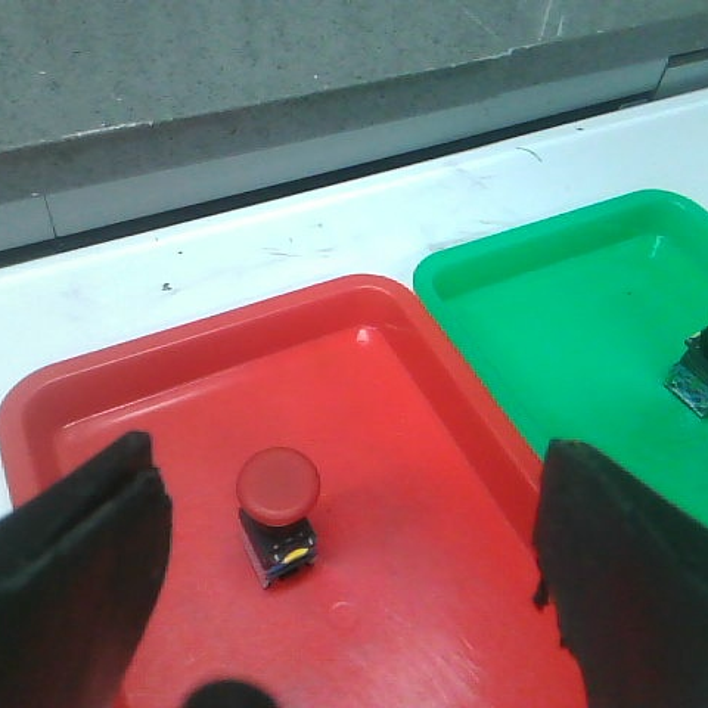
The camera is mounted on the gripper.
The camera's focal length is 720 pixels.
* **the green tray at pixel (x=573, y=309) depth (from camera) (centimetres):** 52.6
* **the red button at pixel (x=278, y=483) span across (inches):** 1.4
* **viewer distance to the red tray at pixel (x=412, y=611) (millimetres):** 368
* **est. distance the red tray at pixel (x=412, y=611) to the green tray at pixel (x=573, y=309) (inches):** 10.1
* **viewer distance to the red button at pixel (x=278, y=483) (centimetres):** 32.7
